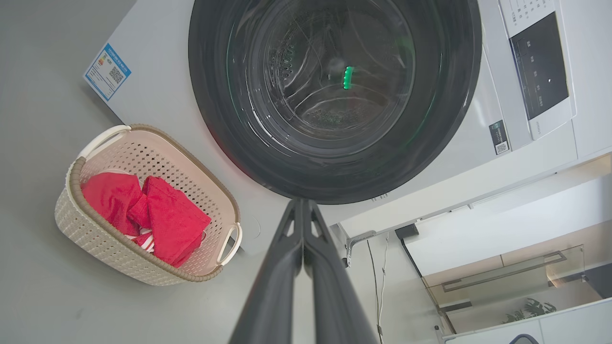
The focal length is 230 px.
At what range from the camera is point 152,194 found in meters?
0.405

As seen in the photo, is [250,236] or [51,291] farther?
[250,236]

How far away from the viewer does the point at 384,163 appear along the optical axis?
1.441ft

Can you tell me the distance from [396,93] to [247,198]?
0.387m

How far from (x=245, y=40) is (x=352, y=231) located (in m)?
1.065

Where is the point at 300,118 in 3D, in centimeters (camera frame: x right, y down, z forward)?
(-1.1, -13.1, 47.2)

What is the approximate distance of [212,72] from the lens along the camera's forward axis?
0.415m

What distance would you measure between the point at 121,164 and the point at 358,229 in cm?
107.9

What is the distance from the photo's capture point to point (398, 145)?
1.395 feet

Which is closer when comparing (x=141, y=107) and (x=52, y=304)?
(x=52, y=304)

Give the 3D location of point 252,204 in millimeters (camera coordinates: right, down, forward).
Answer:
(-131, 51, 569)

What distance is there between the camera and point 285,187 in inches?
18.87

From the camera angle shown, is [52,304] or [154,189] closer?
[52,304]

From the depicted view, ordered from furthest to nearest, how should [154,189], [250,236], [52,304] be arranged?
[250,236] → [154,189] → [52,304]

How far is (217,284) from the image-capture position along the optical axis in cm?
55.4

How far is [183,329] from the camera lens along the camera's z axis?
1.455 ft

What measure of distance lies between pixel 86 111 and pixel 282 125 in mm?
373

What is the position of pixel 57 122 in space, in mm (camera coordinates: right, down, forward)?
(-421, -103, 373)

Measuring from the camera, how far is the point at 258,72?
0.430 meters

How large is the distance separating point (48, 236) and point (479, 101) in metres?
0.719

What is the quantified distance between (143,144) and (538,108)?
0.730m

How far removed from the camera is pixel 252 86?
438mm

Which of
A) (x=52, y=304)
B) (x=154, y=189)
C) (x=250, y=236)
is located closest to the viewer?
(x=52, y=304)
